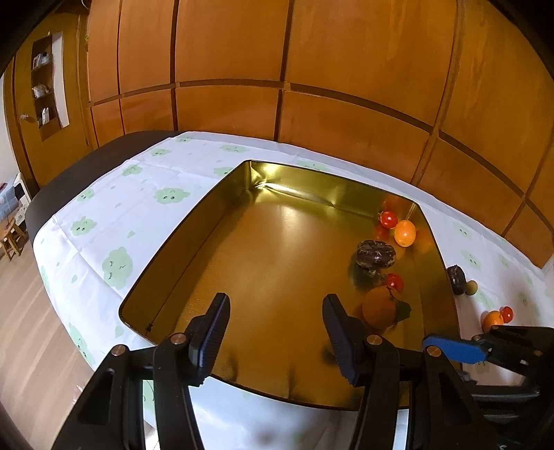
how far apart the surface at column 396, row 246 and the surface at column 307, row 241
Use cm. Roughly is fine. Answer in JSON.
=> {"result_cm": 13}
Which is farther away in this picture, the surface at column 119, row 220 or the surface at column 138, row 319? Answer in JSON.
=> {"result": "surface at column 119, row 220"}
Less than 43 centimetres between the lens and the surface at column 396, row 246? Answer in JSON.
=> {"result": true}
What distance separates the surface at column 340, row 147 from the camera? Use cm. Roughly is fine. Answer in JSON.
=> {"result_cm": 48}
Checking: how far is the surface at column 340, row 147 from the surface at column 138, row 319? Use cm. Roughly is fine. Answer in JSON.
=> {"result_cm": 53}
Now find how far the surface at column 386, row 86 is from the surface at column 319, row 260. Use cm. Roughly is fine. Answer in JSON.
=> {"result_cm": 42}
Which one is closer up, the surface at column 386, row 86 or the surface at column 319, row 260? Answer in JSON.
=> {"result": "surface at column 319, row 260"}
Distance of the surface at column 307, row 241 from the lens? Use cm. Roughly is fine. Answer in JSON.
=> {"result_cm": 26}
